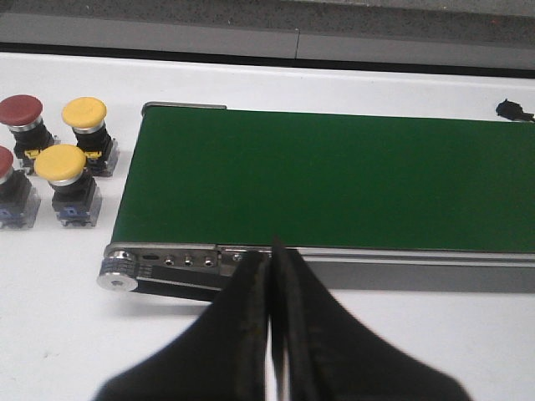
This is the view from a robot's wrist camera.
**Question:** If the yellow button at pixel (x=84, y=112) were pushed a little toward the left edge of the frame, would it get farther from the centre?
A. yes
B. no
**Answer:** A.

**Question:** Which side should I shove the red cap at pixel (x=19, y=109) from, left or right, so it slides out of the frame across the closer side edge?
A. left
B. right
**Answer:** B.

